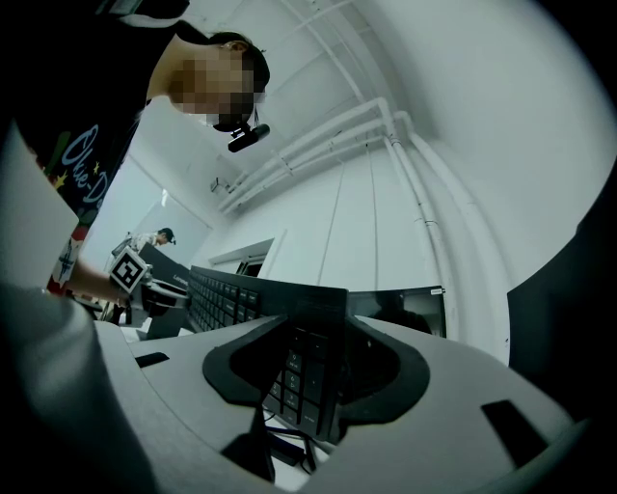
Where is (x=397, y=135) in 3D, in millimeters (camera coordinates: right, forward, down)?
(799, 1095, -1057)

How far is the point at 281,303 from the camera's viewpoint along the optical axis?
0.12 meters

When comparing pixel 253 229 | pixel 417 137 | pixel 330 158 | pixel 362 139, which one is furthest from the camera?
pixel 253 229

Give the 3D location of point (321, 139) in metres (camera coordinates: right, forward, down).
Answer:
(0.079, 1.498, -1.247)

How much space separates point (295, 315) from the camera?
113 millimetres

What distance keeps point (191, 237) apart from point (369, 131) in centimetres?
345.0

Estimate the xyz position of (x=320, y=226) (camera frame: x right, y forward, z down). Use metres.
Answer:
(0.042, 1.054, -0.137)

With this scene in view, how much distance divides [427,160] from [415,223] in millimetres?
642

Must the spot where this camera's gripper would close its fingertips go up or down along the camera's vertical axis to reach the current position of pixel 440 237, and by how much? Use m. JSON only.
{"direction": "up", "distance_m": 0.081}

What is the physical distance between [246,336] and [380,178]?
3.978 ft

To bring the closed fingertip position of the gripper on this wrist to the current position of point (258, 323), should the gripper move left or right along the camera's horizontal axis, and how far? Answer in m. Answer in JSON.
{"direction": "left", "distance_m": 0.033}

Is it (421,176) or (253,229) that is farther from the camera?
(253,229)

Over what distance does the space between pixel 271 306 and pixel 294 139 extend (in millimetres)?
2733

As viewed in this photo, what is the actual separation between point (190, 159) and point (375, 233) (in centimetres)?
392.1

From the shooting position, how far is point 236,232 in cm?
235.4

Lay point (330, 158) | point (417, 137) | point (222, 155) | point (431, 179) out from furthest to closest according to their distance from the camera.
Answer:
1. point (222, 155)
2. point (330, 158)
3. point (417, 137)
4. point (431, 179)

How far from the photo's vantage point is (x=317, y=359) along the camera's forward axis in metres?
0.10

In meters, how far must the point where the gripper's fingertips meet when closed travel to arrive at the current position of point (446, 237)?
0.67

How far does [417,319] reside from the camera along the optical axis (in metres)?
0.23

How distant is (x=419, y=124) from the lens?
1.14 metres

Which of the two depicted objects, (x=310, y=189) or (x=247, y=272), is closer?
(x=310, y=189)

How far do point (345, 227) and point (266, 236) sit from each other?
0.90m

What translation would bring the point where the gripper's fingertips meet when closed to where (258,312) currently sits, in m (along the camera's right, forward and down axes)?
(-0.046, 0.020, 0.011)

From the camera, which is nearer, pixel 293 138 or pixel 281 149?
pixel 293 138

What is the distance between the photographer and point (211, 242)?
8.862ft

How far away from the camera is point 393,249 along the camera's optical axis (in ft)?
2.04

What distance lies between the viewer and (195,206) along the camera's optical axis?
8.187ft
